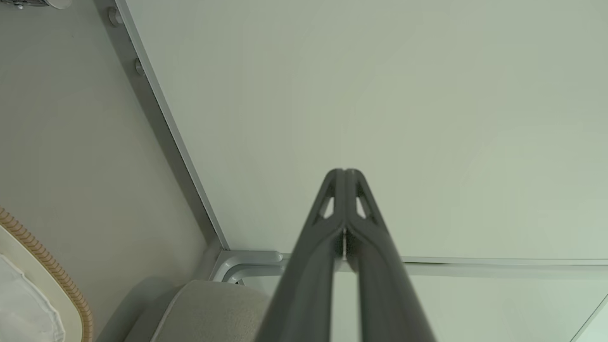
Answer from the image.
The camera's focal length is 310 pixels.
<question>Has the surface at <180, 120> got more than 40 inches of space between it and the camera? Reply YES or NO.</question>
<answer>NO</answer>
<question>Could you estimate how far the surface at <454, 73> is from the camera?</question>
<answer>51.0 centimetres</answer>
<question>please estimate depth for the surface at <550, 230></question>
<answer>67.1 centimetres</answer>
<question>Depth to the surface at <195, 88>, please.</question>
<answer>62.9 centimetres</answer>
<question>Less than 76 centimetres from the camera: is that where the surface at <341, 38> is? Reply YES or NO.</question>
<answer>YES</answer>
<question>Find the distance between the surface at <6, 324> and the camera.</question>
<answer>38.9 centimetres</answer>
